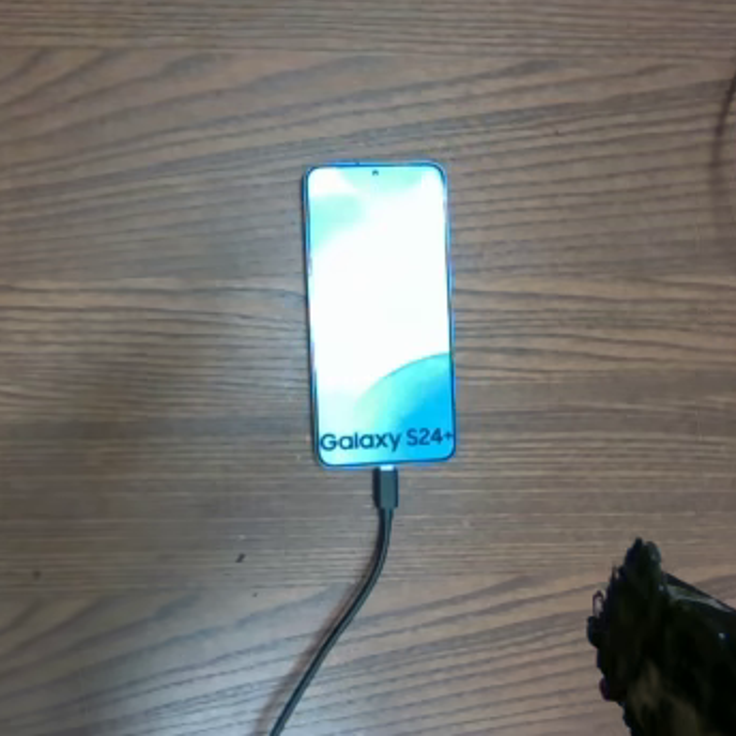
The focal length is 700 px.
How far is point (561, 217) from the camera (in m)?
0.380
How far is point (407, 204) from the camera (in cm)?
36.3
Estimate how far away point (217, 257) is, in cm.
36.2
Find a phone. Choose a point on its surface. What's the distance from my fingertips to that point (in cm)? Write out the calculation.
Where the fingertips would meet: at (279, 598), depth ≈ 9.5 cm
Phone: at (377, 230), depth ≈ 36.3 cm
Ahead = object depth - fingertip depth = 36.3 - 9.5 = 26.8 cm
Right of the fingertips ≈ 4.8 cm
Down from the fingertips ≈ -9.7 cm
Distance = √(ahead² + right² + down²) = √(26.8² + 4.8² + (-9.7)²) = 28.9 cm
